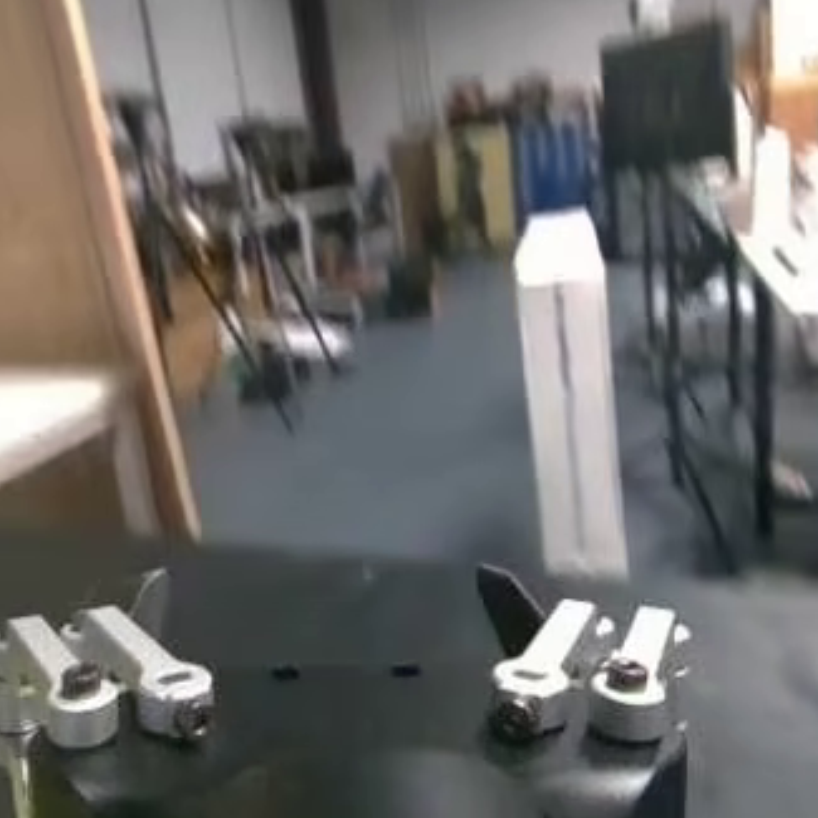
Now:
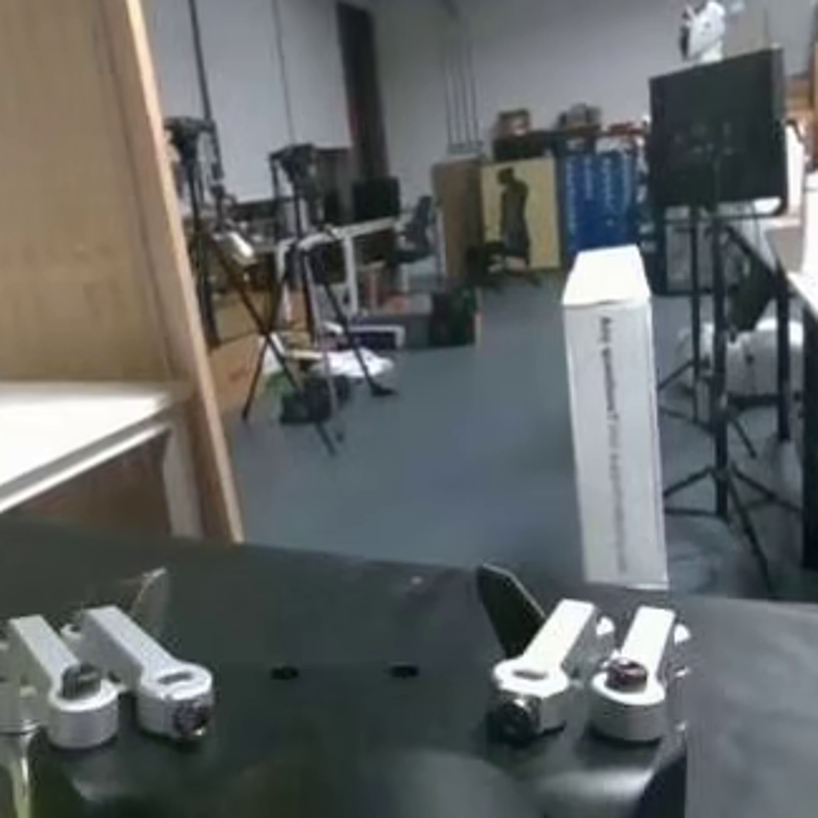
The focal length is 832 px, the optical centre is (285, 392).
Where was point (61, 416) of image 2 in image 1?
[6, 406]
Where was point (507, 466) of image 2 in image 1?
[466, 439]
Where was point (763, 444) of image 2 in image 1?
[716, 412]
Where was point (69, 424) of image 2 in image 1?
[14, 415]
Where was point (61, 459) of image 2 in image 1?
[5, 452]
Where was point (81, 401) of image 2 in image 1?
[27, 389]
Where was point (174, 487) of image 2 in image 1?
[127, 475]
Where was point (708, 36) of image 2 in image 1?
out of view
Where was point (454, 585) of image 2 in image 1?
[406, 578]
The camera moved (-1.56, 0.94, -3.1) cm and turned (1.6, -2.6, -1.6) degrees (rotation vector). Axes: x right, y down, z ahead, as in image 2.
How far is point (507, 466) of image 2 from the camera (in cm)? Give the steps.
In image 1: (466, 439)
Lens distortion: small
Without the rotation = (466, 439) rotated by (-1.6, 2.6, 1.6) degrees = (505, 469)
Shift in y = 469 - 466 = 3 px, too small to triangulate
Depth by eye ~ 310.8 cm
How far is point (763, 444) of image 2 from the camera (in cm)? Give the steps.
In image 1: (716, 412)
Lens distortion: small
Without the rotation = (716, 412) rotated by (-1.6, 2.6, 1.6) degrees = (765, 449)
Shift in y = 449 - 444 = 5 px, too small to triangulate
Depth by eye ~ 290.1 cm
